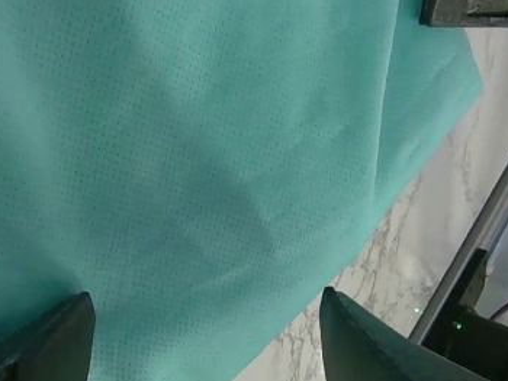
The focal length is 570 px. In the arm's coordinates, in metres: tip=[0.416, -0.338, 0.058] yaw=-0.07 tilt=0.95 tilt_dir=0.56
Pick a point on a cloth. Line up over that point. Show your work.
Cloth: pixel (157, 97)
Where the gripper would land: (149, 279)
Offset right in the image: about 0.004 m
Offset up in the image: about 0.050 m
Image right, in the arm's axes = (cos(yaw), sin(yaw)) = (cos(-0.07), sin(-0.07)) = (0.998, -0.070)
Image up, in the arm's axes = (-sin(yaw), cos(yaw)) = (0.070, 0.998)
Move = offset right * image right + offset up * image up = 0.004 * (0.998, -0.070) + 0.050 * (0.070, 0.998) = (0.007, 0.050) m
Target = tip + move = (0.416, -0.338) + (0.007, 0.050) = (0.423, -0.288) m
Distance to move = sqrt(0.007^2 + 0.050^2) = 0.050 m
Lined up before moving (within 0.02 m)? 0.050 >= 0.02, so no
